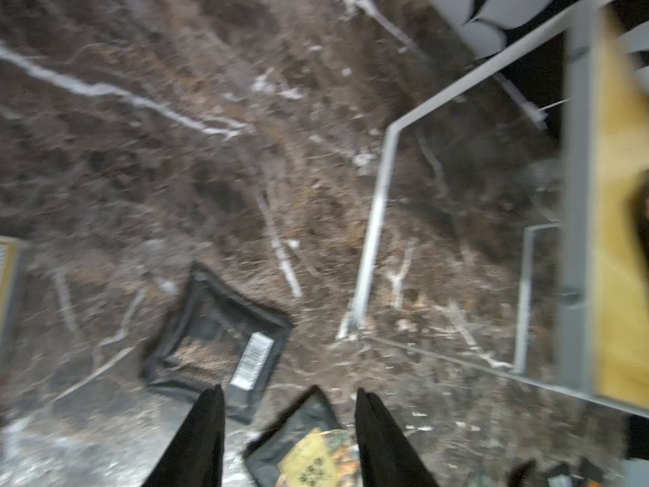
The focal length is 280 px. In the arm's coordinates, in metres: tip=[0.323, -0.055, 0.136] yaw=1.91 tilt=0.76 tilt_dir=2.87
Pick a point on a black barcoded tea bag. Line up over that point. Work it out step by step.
Black barcoded tea bag: pixel (220, 341)
Where the gripper would land: (220, 343)
Offset right in the image ≈ 0.000 m
Offset up in the image ≈ 0.001 m
Image right, in the arm's axes = (cos(yaw), sin(yaw)) = (cos(1.91), sin(1.91)) = (-0.333, 0.943)
Image up, in the arm's axes = (-sin(yaw), cos(yaw)) = (-0.943, -0.333)
Move = offset right × image right + offset up × image up = 0.000 × (-0.333, 0.943) + 0.001 × (-0.943, -0.333) = (-0.001, 0.000) m
New position = tip + move = (0.323, -0.055) + (-0.001, 0.000) = (0.322, -0.055) m
Distance to move = √((-0.001)² + 0.000²) = 0.001 m
Lined up before moving (within 0.02 m)? 0.001 < 0.02, so yes
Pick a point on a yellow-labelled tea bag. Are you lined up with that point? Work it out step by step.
Yellow-labelled tea bag: pixel (307, 462)
Where the gripper would land: (220, 343)
Offset right in the image ≈ 0.071 m
Offset up in the image ≈ -0.092 m
Image right, in the arm's axes = (cos(yaw), sin(yaw)) = (cos(1.91), sin(1.91)) = (-0.333, 0.943)
Image up, in the arm's axes = (-sin(yaw), cos(yaw)) = (-0.943, -0.333)
Move = offset right × image right + offset up × image up = 0.071 × (-0.333, 0.943) + (-0.092) × (-0.943, -0.333) = (0.063, 0.098) m
New position = tip + move = (0.323, -0.055) + (0.063, 0.098) = (0.386, 0.043) m
Distance to move = √(0.063² + 0.098²) = 0.117 m
Lined up (within 0.02 m)? 0.117 ≥ 0.02, so no
